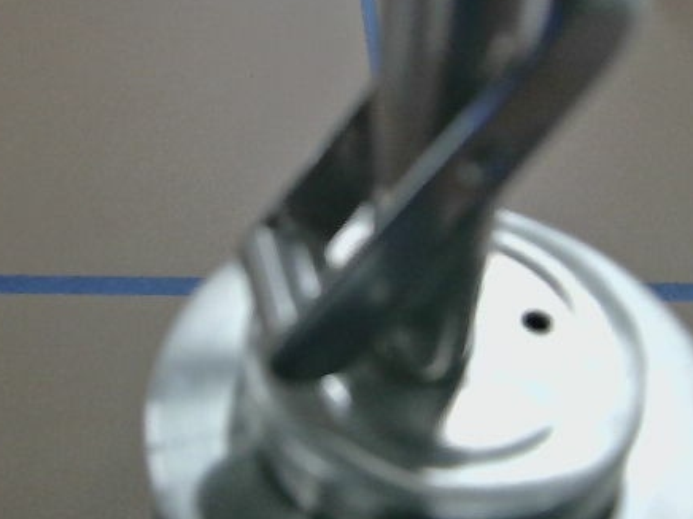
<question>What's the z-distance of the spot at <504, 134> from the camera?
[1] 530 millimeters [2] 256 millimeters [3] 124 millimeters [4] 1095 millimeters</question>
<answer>[3] 124 millimeters</answer>
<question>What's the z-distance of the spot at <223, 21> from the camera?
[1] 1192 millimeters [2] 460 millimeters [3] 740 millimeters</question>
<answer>[2] 460 millimeters</answer>
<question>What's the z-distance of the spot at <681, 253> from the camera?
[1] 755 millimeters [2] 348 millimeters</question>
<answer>[2] 348 millimeters</answer>
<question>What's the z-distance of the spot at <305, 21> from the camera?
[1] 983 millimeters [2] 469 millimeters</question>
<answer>[2] 469 millimeters</answer>
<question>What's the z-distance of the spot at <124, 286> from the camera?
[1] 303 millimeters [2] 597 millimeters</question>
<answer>[1] 303 millimeters</answer>
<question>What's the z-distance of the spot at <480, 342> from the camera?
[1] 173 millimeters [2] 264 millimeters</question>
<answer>[1] 173 millimeters</answer>
